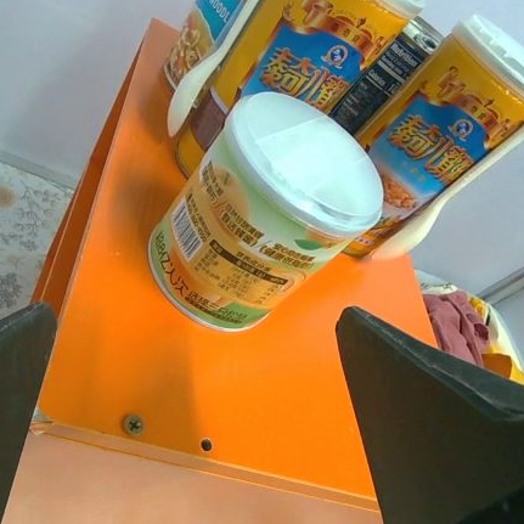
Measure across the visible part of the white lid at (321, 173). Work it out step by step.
True size ~ 7.2 cm
Opposite edges: (231, 114), (379, 212)
Size in the image = sqrt((379 - 231)**2 + (212 - 114)**2) = 178 px
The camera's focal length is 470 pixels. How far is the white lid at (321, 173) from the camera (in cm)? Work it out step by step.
Distance from the camera = focal length * true size / size in the image = 470 * 7.2 / 178 = 19.0 cm
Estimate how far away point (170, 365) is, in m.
0.20
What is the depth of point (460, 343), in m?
0.76
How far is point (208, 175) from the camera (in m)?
0.19
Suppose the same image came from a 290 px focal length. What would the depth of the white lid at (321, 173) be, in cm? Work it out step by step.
Distance from the camera = focal length * true size / size in the image = 290 * 7.2 / 178 = 11.7 cm
